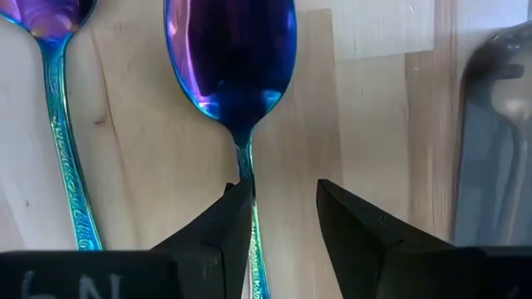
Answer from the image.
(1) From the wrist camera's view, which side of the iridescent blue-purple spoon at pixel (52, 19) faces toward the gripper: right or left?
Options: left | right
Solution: right
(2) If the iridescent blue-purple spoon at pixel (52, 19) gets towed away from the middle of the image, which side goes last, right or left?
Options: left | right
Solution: right
